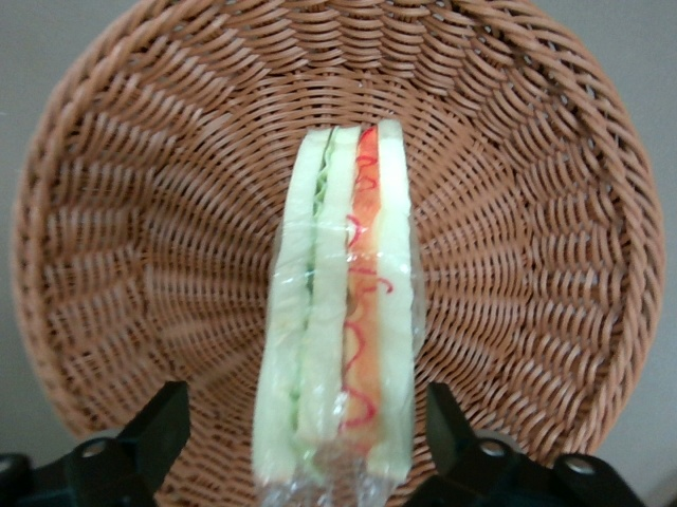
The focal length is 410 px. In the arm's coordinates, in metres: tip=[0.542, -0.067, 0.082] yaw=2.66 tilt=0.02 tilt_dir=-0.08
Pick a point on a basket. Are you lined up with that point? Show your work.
Basket: at (172, 129)
Where the gripper would land: (311, 390)
Gap right in the image: about -0.073 m
Gap up in the image: about 0.111 m
Image right, in the arm's axes = (cos(yaw), sin(yaw)) = (cos(2.66), sin(2.66)) = (-0.886, 0.463)
Image up, in the arm's axes = (-sin(yaw), cos(yaw)) = (-0.463, -0.886)
Move = gap right * image right + gap up * image up = -0.073 * (-0.886, 0.463) + 0.111 * (-0.463, -0.886) = (0.013, -0.132) m
New position = tip + move = (0.542, -0.067) + (0.013, -0.132) = (0.555, -0.199) m
Length of the move = sqrt(0.013^2 + (-0.132)^2) = 0.133 m
Lined up (within 0.02 m)? 0.133 >= 0.02, so no
